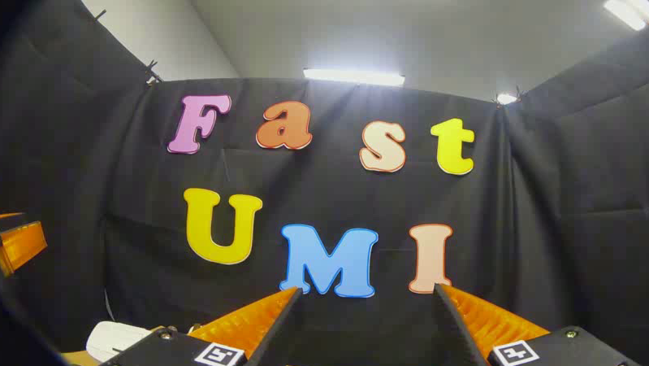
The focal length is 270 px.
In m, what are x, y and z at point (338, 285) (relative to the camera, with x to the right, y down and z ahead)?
(0.039, 0.422, 0.884)

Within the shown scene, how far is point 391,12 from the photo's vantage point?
6.638ft

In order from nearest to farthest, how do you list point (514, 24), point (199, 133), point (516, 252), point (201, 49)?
point (516, 252) → point (199, 133) → point (514, 24) → point (201, 49)

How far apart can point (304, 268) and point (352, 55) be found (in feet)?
9.419

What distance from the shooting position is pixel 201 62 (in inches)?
101.76

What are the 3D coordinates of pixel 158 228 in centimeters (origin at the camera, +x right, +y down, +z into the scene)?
(-69.5, 21.0, 90.7)

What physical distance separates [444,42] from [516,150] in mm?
2141

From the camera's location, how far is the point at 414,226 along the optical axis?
36.41 inches

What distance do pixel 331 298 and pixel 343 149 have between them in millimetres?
654

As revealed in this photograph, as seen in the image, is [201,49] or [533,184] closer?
[533,184]

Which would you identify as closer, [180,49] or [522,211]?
[522,211]

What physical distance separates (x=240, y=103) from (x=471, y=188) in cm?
108.2

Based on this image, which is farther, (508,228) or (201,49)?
(201,49)

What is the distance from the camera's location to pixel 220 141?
3.336 feet

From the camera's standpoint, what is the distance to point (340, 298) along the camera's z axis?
870 mm

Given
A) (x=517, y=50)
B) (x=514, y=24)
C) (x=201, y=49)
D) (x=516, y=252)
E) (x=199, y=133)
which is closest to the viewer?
(x=516, y=252)

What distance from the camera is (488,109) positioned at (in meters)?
1.087

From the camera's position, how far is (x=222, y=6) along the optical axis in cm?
203.6

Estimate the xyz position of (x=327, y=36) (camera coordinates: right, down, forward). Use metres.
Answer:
(-0.035, -1.864, 2.525)

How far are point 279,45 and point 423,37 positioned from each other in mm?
1695

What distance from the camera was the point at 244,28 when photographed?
2.439 m

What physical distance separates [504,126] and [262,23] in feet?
8.783

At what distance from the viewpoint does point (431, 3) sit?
1.756 m
